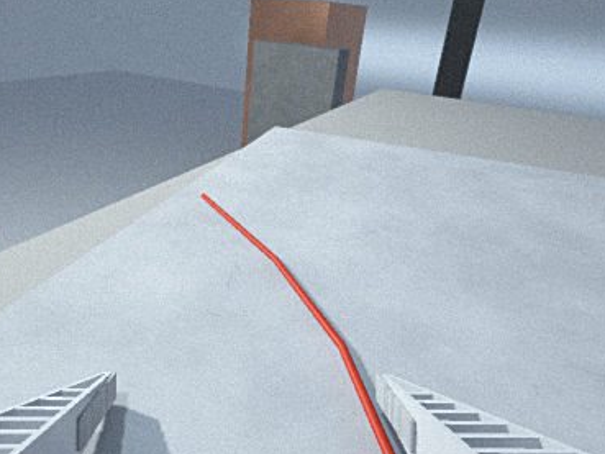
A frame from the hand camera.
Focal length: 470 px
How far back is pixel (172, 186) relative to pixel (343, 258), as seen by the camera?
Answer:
Depth difference is 70 mm.
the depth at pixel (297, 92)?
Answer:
Close to 2180 mm.
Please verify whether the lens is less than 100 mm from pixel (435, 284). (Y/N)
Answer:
N.
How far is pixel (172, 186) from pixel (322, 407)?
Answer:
About 218 mm.
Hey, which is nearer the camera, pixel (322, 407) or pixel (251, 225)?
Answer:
The closer one is pixel (322, 407).
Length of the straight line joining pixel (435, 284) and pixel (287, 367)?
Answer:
About 105 mm, straight-line.
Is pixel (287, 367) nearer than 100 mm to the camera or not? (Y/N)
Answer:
N.
